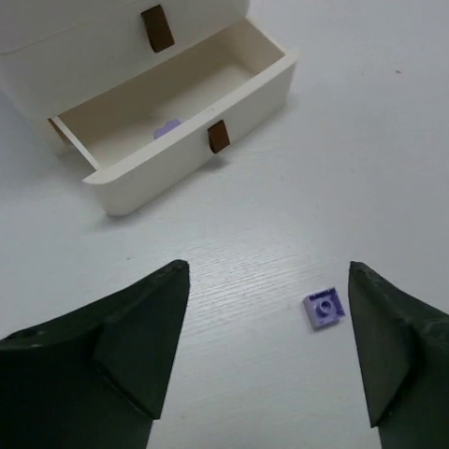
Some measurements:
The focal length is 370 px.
1. The drawer @ (232, 79): which way does the light purple lego @ (323, 306) have to move to get there, right or left?
Left
2. Check this for me: is the light purple lego @ (323, 306) narrower than 2.6 in?
Yes
3. Starting at the light purple lego @ (323, 306) in the picture, would you move down or up to reach the drawer @ (232, 79)?
Up
